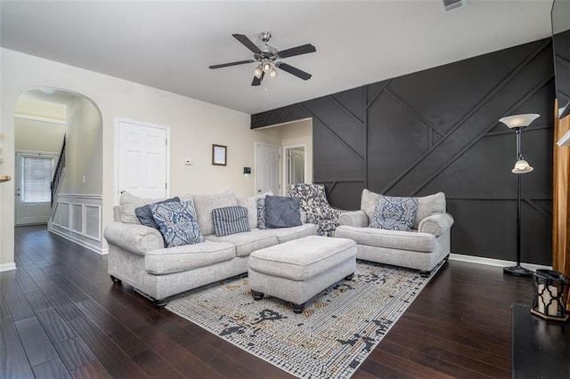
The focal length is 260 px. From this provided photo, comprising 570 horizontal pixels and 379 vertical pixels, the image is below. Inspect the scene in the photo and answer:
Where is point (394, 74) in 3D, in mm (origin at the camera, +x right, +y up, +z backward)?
(1719, 1817, -4168)

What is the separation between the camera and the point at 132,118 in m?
4.45

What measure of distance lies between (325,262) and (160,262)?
1.39 meters

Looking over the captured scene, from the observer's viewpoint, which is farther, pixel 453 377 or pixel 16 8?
pixel 16 8

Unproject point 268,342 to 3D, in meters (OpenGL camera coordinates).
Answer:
(-0.11, -1.00, -1.71)

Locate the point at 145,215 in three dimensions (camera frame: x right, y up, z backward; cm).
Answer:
(-138, -26, -262)

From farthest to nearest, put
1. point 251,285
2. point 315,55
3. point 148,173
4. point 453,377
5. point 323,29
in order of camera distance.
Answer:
point 148,173
point 315,55
point 323,29
point 251,285
point 453,377

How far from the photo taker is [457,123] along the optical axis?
12.4 feet

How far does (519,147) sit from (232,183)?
497 centimetres

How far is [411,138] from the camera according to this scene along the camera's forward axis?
418 centimetres

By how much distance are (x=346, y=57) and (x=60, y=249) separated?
538 centimetres

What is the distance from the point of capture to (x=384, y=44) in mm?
3240

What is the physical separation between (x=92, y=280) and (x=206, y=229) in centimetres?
131

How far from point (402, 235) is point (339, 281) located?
1.00 metres

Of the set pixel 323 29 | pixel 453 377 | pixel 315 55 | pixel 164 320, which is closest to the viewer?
pixel 453 377

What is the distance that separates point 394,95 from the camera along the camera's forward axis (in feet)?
14.2

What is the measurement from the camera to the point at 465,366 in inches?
58.7

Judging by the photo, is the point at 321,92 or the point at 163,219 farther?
the point at 321,92

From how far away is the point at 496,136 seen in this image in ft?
11.5

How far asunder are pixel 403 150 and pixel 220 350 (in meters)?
3.84

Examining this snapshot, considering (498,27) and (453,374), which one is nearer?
(453,374)

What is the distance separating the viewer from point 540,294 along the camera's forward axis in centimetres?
196

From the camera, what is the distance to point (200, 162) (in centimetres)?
544
